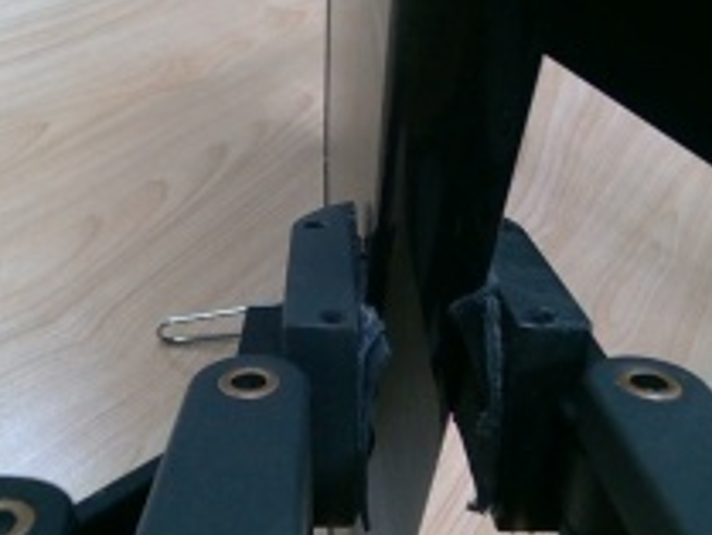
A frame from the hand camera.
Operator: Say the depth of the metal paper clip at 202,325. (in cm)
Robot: About 31.8 centimetres
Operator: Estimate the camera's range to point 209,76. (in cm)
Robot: About 43.5 centimetres
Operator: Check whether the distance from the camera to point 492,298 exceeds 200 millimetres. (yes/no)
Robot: No
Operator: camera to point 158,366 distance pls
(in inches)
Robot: About 11.7 inches
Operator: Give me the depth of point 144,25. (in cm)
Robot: About 44.5 centimetres
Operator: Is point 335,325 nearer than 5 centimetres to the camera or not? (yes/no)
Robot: No
